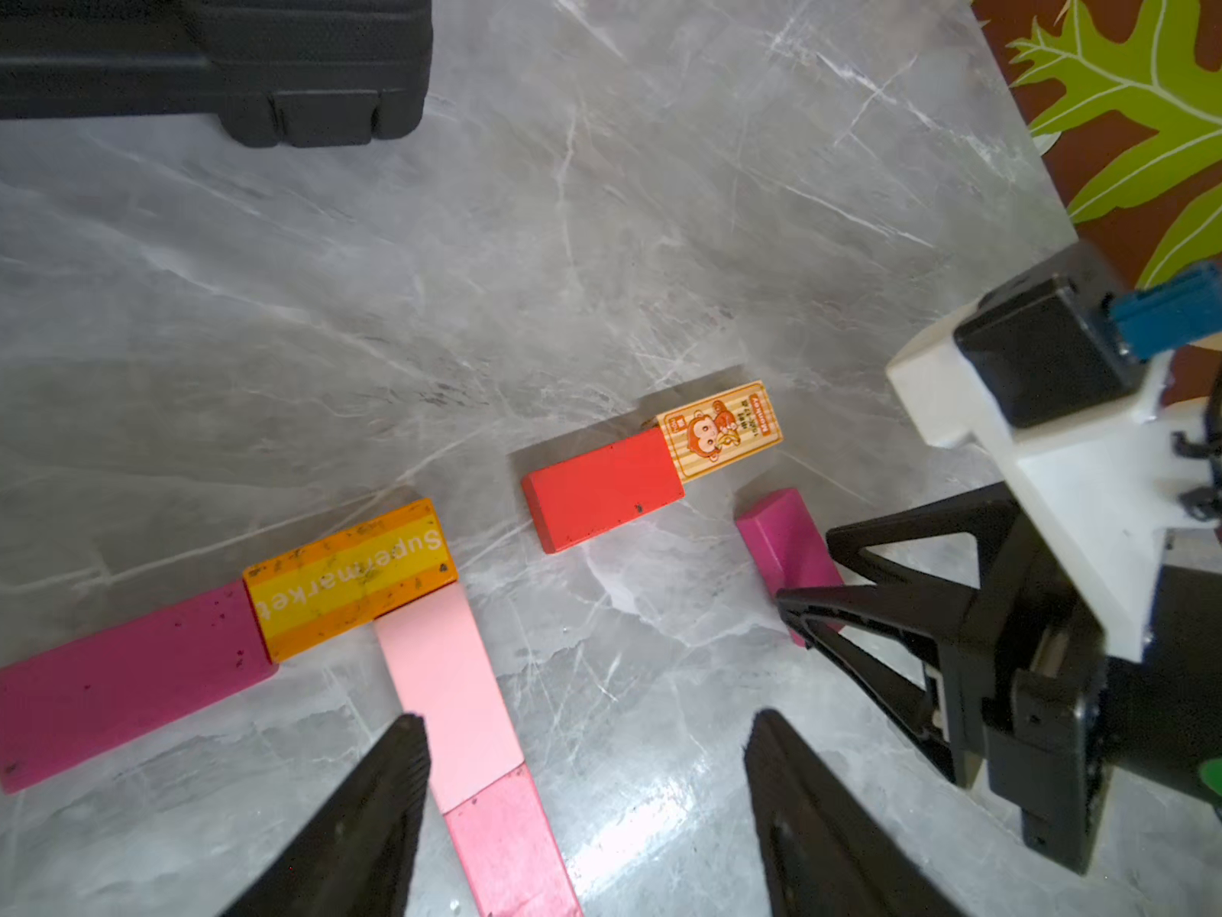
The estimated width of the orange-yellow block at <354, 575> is 3 centimetres.
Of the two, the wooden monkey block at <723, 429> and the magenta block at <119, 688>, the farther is the wooden monkey block.
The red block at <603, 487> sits 20 centimetres from the camera.
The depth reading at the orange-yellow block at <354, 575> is 16 centimetres.
